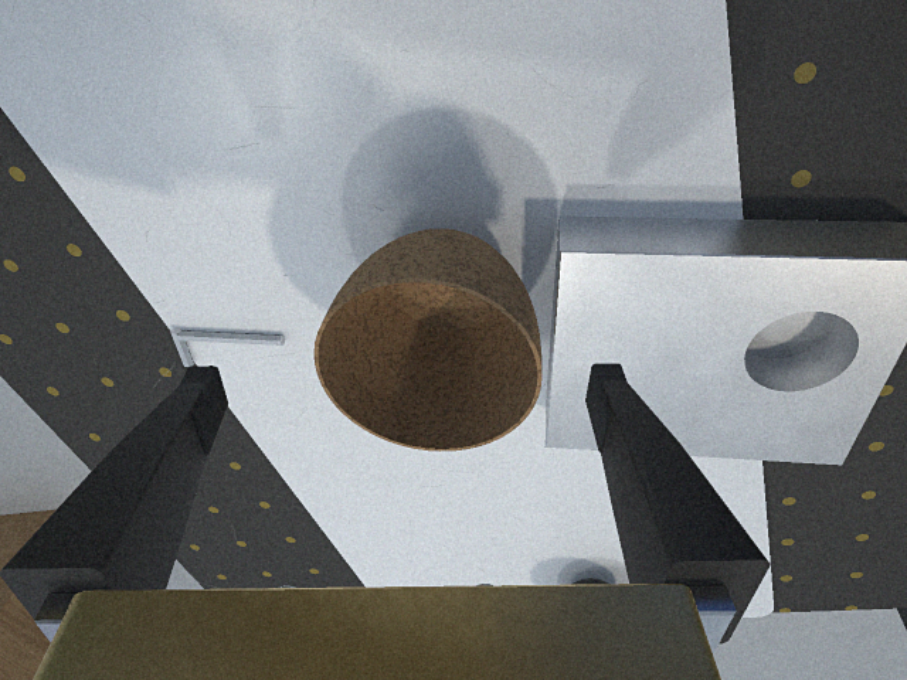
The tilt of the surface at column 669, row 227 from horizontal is 90°.
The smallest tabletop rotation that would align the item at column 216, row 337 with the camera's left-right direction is 2°.
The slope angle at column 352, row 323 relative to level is 76°.
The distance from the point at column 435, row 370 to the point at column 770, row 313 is 5 inches.
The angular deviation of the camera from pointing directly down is 39°.
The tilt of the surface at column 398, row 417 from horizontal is 87°.
